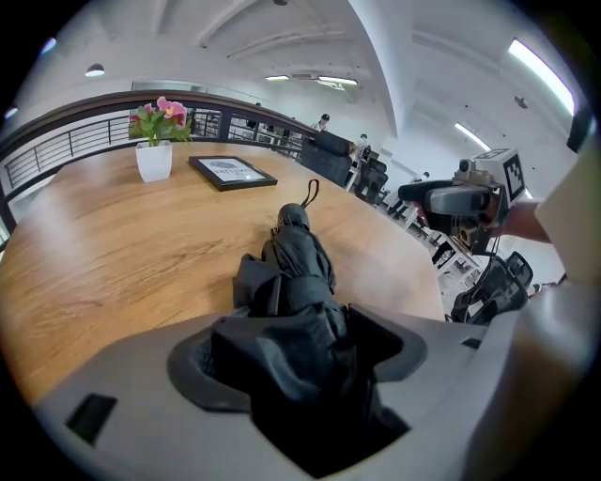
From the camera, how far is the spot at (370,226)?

~0.361m.

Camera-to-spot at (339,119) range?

~3.576m.

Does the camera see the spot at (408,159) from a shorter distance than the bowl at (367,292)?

I can't answer that: there isn't a bowl in the photo.

